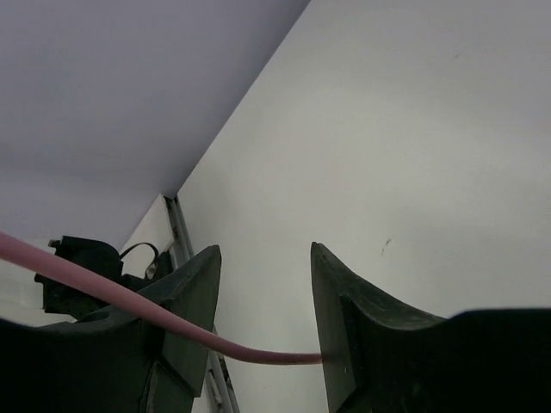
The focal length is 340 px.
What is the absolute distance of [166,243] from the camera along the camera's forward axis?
0.55 m

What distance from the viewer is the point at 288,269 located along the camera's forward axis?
31.7 centimetres

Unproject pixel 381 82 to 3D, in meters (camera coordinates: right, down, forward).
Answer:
(0.103, -0.125, 0.333)

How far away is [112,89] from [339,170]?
455mm

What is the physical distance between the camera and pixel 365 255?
0.848 feet

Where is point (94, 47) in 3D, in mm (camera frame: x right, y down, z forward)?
(-293, -259, 539)

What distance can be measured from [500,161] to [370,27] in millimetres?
254

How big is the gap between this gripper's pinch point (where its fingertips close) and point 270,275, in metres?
0.19

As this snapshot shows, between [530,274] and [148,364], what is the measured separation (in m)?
0.19

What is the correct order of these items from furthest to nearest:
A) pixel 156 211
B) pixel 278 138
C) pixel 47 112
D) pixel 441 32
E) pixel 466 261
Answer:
pixel 156 211, pixel 47 112, pixel 278 138, pixel 441 32, pixel 466 261

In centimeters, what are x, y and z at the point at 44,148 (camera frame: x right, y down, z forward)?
(-40.1, -10.4, 57.9)

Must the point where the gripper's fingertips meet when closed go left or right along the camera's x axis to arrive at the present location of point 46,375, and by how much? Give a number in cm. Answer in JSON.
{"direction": "left", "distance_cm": 2.5}

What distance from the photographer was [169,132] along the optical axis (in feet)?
2.10

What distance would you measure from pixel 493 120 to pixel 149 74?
54.1 centimetres

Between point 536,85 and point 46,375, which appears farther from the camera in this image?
point 536,85

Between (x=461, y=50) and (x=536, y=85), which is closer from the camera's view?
(x=536, y=85)

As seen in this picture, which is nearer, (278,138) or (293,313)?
(293,313)

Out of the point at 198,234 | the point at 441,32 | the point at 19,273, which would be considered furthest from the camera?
the point at 198,234

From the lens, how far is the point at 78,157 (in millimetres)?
605

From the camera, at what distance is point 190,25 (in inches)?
22.52

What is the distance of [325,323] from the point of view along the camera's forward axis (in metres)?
0.11

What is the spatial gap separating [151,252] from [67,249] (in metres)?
0.20

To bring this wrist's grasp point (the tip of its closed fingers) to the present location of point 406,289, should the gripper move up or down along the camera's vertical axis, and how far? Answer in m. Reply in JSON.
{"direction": "down", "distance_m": 0.034}

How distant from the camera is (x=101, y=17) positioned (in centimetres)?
52.5

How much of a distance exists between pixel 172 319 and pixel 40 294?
1.204ft

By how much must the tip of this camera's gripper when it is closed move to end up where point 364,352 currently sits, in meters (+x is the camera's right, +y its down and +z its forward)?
(0.021, 0.006, -0.089)

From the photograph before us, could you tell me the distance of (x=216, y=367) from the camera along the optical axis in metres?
0.33
